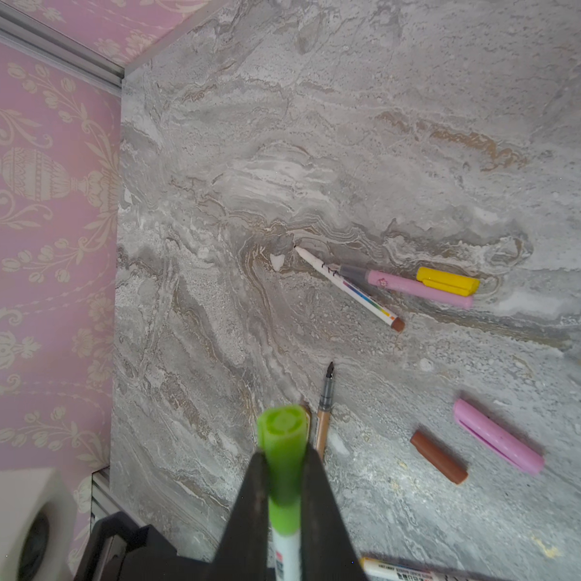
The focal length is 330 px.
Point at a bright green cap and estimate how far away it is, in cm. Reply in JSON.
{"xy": [280, 422], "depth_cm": 8.7}
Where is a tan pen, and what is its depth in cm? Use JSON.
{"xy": [325, 404], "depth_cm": 31.0}
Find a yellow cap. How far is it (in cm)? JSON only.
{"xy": [445, 281], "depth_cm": 24.7}
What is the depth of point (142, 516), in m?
0.524
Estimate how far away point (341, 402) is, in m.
0.310
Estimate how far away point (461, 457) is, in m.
0.247
